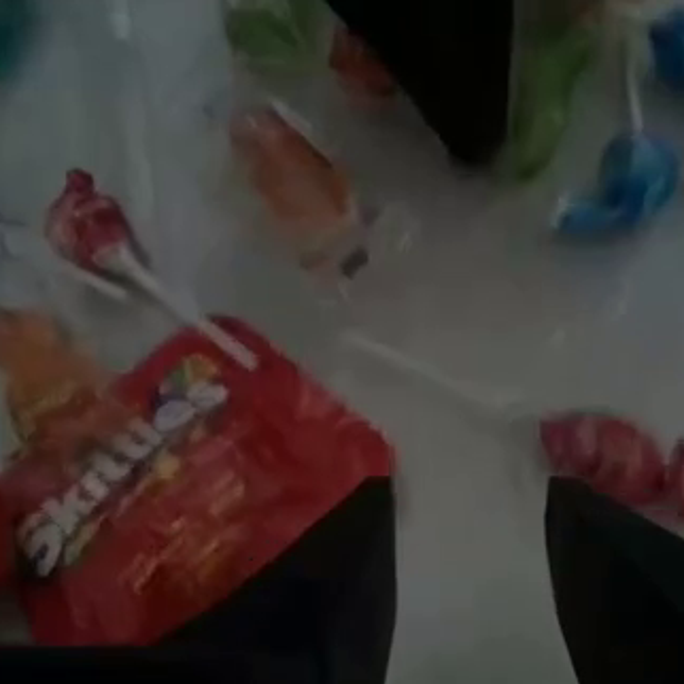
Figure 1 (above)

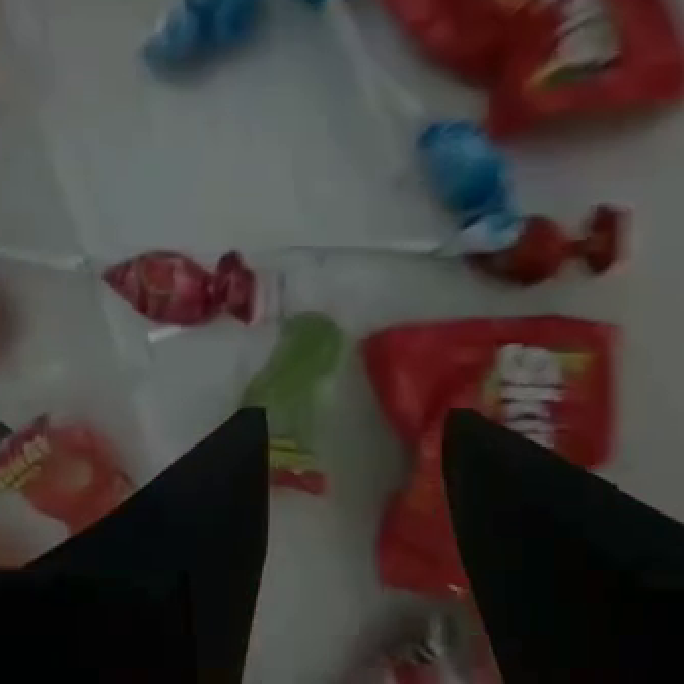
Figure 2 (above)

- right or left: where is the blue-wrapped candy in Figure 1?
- Right
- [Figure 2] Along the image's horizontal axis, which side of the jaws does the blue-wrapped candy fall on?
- Left
